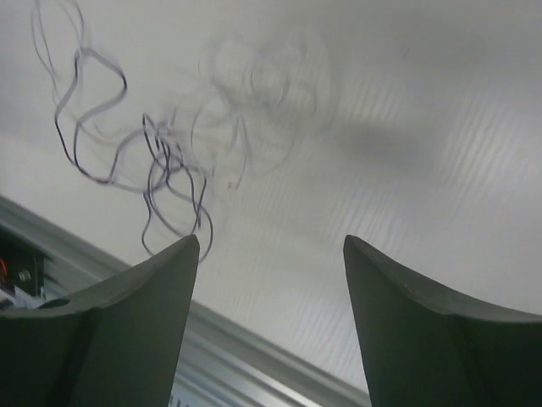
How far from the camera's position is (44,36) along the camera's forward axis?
319mm

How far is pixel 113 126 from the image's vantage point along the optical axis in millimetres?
315

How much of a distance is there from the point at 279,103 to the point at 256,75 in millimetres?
28

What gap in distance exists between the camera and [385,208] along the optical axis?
0.776 feet

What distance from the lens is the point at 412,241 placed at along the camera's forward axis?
23.5 cm

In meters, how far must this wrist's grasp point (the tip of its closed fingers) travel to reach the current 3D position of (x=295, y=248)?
0.127

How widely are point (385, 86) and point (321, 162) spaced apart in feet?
0.220

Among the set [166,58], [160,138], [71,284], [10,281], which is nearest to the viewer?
[166,58]

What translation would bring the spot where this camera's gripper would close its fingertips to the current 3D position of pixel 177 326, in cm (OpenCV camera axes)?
(-3.3, 2.6, -2.9)

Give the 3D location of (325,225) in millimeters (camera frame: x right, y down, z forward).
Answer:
(42, 13, 258)

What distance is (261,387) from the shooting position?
0.330 meters

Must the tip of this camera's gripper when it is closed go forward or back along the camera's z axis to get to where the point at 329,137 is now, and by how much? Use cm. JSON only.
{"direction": "forward", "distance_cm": 9.0}

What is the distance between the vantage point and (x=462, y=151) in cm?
20.9

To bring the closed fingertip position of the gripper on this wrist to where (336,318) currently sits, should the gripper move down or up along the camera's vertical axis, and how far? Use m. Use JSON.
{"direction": "down", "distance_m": 0.075}

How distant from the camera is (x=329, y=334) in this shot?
0.928 ft

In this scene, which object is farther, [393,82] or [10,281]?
[10,281]

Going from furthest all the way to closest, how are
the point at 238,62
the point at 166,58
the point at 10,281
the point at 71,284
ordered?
1. the point at 10,281
2. the point at 71,284
3. the point at 166,58
4. the point at 238,62

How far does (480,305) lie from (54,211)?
0.434 meters

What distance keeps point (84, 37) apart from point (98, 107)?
0.062 m

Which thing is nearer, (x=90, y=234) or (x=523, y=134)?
(x=523, y=134)

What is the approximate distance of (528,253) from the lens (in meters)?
0.209

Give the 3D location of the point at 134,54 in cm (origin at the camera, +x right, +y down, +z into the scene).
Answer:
(-12.0, -13.3, 28.5)

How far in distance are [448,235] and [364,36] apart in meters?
0.144

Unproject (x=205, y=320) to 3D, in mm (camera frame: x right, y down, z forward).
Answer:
(-68, 115, 337)

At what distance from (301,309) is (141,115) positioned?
0.738ft

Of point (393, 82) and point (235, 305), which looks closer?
point (393, 82)

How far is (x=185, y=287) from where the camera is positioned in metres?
0.131
